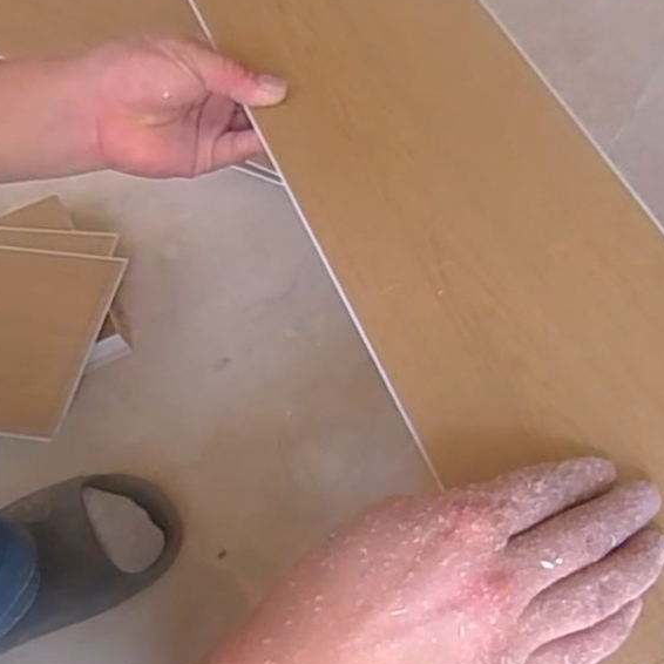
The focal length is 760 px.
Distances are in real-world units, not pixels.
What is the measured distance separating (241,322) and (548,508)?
1.569ft

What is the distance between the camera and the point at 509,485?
0.30 meters

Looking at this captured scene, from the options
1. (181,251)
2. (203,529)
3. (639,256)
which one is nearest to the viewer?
(639,256)

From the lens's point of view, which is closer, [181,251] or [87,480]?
[87,480]

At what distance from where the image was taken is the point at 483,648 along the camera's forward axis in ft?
0.91

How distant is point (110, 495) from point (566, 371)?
1.385 ft

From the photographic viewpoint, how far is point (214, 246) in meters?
0.78

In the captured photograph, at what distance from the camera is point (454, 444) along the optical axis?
1.135ft

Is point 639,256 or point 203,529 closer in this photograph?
point 639,256

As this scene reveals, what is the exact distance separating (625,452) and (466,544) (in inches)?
4.42

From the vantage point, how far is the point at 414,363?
0.37m

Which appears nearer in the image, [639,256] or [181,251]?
[639,256]

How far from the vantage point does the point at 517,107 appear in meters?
0.46

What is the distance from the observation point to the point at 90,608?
1.959 ft

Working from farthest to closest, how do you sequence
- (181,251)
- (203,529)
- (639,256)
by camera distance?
1. (181,251)
2. (203,529)
3. (639,256)

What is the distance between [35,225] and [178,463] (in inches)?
10.97

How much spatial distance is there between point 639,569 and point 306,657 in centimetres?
13.8

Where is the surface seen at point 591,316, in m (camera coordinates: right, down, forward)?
(0.136, -0.007, 0.386)

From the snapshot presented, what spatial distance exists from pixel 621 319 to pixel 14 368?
50.7 centimetres

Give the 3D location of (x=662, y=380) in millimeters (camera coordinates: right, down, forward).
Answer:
(165, 25, 365)

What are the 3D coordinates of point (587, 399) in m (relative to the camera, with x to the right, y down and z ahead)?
(0.125, 0.034, 0.360)

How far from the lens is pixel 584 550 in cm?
29.2

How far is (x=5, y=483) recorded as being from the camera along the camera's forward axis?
68.2cm
